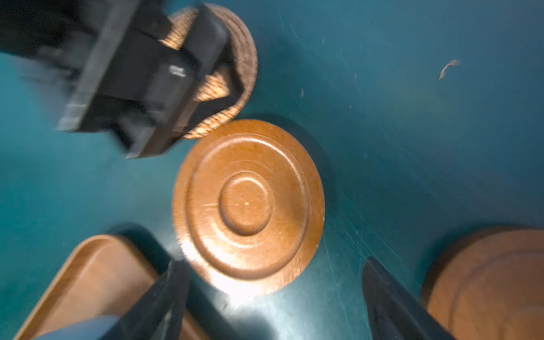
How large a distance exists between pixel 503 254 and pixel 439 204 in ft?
0.115

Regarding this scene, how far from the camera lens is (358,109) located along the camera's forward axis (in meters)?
0.152

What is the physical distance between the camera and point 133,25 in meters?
0.070

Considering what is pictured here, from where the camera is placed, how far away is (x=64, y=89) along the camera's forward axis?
77 millimetres

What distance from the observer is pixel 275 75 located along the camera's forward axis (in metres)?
0.165

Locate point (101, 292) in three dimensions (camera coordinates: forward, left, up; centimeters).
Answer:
(18.0, 13.6, -9.1)

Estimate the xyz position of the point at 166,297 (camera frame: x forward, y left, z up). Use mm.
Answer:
(76, 35, -40)

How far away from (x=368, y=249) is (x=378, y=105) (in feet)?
0.290

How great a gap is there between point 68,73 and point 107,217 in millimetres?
147

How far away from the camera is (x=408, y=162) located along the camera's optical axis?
14.4 centimetres

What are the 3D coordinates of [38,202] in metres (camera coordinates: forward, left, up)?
(0.203, 0.218, -0.028)

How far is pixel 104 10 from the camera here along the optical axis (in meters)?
0.069

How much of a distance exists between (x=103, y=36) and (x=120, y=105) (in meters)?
0.026

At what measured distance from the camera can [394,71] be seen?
0.149 m

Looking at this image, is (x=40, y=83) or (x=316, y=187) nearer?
(x=40, y=83)

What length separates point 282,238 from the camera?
14.9cm

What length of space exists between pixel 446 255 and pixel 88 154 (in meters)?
0.281

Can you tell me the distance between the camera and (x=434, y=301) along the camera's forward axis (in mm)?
131

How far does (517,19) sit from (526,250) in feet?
0.424

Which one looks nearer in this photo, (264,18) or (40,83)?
(40,83)

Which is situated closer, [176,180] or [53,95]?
[53,95]

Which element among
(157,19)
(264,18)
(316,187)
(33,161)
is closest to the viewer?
(157,19)

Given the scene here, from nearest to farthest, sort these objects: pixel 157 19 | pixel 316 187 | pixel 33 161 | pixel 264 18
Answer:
pixel 157 19
pixel 316 187
pixel 264 18
pixel 33 161
